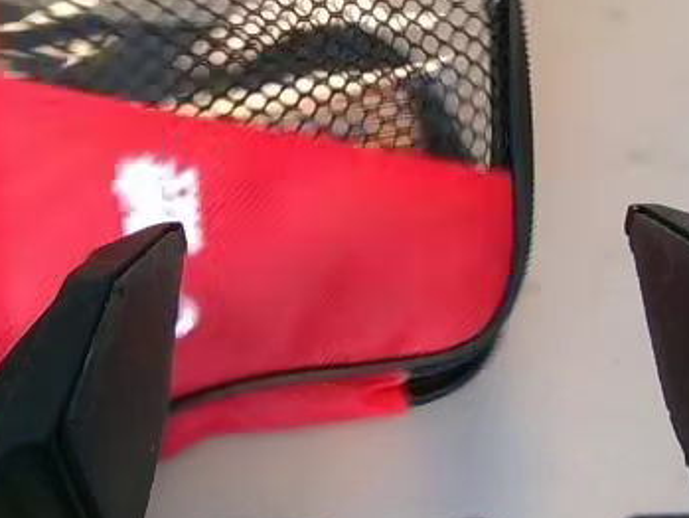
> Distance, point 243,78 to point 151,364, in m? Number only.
0.146
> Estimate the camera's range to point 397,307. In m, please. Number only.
0.202
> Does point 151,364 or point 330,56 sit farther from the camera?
point 330,56
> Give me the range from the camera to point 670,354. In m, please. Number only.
0.109
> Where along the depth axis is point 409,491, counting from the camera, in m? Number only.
0.189
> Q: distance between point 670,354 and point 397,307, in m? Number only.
0.098
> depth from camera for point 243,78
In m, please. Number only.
0.238
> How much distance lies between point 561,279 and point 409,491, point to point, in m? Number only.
0.074
